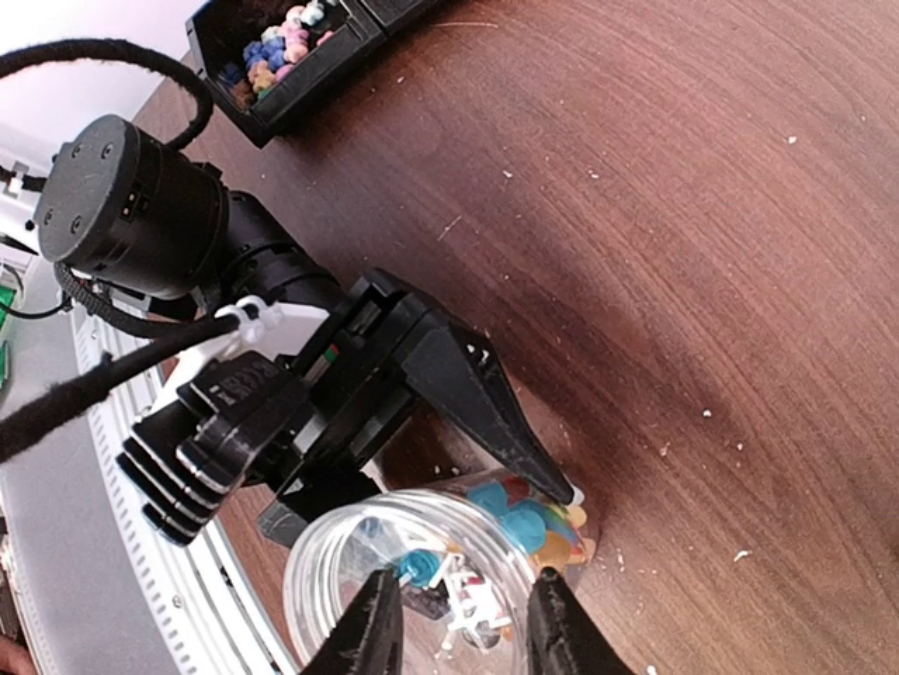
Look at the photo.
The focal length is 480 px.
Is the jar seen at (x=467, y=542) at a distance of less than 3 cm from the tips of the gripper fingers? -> Yes
